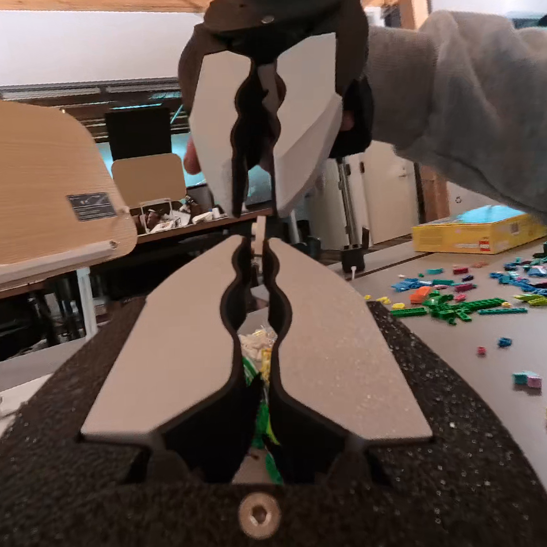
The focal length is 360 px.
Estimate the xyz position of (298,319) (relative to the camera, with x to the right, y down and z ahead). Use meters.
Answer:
(0.006, 0.011, 0.090)

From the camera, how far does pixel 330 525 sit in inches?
1.95

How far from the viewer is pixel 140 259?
1.67 meters

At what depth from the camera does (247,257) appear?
0.12 metres

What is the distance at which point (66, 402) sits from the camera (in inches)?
2.64

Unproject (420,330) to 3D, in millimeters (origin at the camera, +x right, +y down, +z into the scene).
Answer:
(171, 66, 428)

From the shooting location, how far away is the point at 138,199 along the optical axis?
1706 mm

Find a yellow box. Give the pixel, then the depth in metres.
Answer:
[474,234], 0.723 metres

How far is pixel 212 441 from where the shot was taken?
71 mm

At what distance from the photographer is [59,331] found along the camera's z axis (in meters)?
2.02

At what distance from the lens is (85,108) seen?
11.859ft

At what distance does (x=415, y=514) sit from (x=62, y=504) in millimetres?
52
